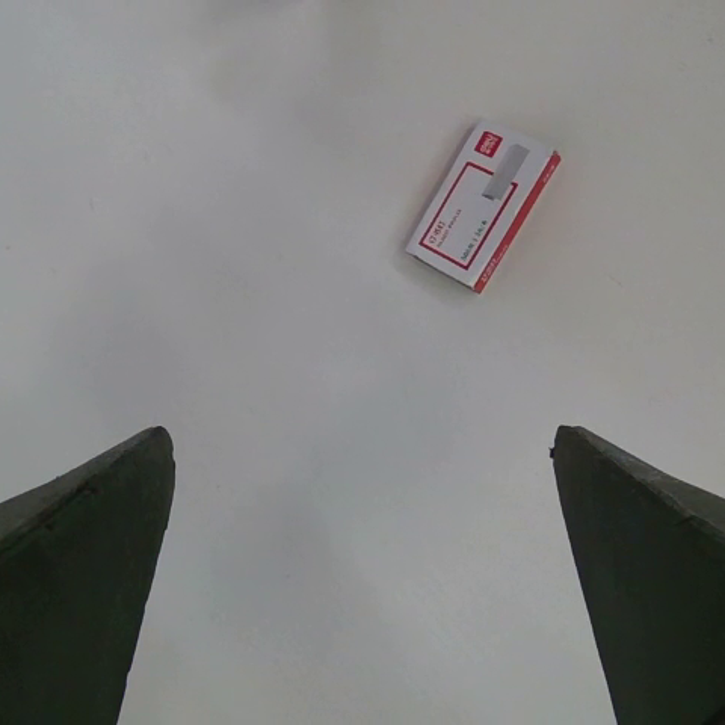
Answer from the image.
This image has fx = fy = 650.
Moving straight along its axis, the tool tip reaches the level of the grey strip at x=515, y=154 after 16.8 cm.
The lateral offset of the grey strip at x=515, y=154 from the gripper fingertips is 6.5 cm right.
